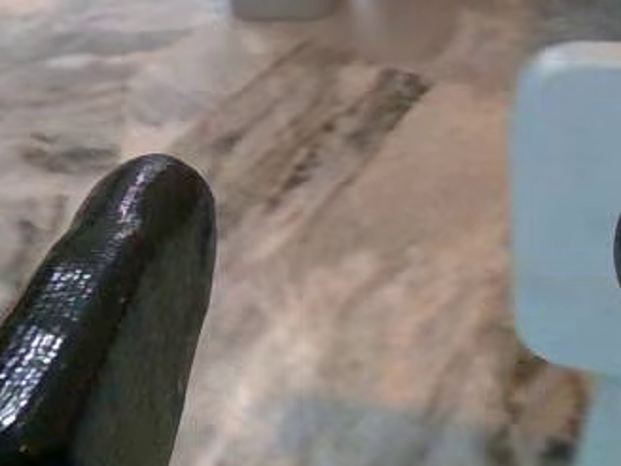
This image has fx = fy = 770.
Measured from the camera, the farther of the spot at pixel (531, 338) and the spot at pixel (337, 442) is the spot at pixel (337, 442).
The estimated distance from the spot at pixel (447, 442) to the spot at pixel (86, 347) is 0.895 m.
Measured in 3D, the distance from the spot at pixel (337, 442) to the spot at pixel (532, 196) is 0.608 m.
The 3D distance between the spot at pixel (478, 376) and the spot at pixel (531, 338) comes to 0.551 m.
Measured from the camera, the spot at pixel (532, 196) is 0.386 m away.
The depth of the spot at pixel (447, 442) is 0.913 m.
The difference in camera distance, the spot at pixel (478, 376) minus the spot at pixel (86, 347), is 0.895 m.
